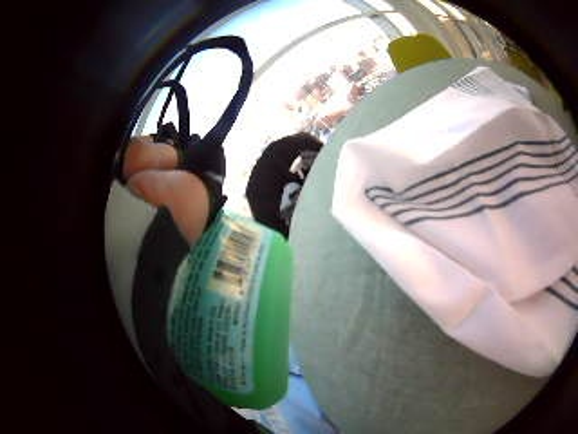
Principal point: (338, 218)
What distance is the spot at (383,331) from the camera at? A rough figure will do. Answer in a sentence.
From the viewpoint of this photo, the spot at (383,331) is 10 cm away.
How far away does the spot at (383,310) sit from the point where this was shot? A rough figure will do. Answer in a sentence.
The range from the camera to the spot at (383,310) is 11 cm.
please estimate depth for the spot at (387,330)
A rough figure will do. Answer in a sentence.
The camera is separated from the spot at (387,330) by 10 cm.
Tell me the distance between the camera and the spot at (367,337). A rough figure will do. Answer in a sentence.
The depth of the spot at (367,337) is 11 cm.
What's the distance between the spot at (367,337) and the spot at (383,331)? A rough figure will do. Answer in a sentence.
The spot at (383,331) lies at a distance from the spot at (367,337) of about 2 cm.
